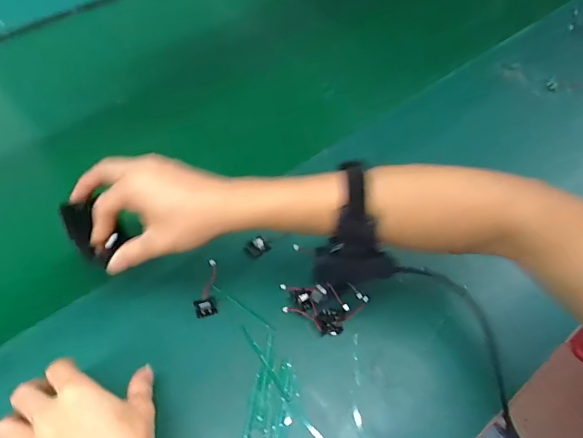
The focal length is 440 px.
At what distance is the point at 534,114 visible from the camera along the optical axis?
582 mm

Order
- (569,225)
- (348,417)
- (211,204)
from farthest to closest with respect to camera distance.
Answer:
1. (348,417)
2. (211,204)
3. (569,225)

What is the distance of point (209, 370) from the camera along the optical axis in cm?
42.9

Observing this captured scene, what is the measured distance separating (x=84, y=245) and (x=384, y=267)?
0.902 feet

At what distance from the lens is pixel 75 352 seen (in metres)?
0.45

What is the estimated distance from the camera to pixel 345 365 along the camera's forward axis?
16.77 inches

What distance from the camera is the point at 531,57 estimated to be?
2.465 ft

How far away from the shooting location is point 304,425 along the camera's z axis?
396 mm

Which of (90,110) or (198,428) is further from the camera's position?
(90,110)

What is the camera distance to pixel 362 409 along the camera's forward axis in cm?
40.0

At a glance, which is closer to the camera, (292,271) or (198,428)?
(198,428)

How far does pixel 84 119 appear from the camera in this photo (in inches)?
31.51

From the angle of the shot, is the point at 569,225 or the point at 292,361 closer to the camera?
the point at 569,225

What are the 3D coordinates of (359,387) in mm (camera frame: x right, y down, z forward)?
(64, 158, 412)

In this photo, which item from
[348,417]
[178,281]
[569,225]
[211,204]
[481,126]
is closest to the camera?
[569,225]

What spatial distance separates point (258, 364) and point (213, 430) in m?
0.07

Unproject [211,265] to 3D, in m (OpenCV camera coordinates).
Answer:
(-0.088, 0.052, 0.486)

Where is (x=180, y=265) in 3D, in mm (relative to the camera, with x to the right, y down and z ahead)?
(-117, 49, 467)

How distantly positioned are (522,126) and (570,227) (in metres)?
0.39

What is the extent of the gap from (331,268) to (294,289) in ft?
0.27

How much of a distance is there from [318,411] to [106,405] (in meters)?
0.18

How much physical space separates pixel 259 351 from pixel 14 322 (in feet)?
1.97

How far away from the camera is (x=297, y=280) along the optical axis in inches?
18.69
